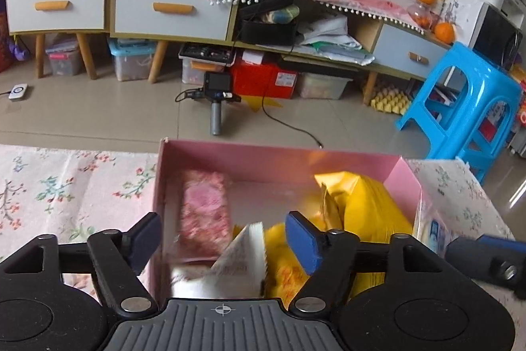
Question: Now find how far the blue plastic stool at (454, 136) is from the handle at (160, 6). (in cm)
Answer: 103.8cm

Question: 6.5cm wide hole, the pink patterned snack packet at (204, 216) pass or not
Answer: yes

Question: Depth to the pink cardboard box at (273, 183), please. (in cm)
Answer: 27.5cm

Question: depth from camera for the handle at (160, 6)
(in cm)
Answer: 79.6cm

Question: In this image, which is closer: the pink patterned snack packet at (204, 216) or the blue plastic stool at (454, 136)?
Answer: the pink patterned snack packet

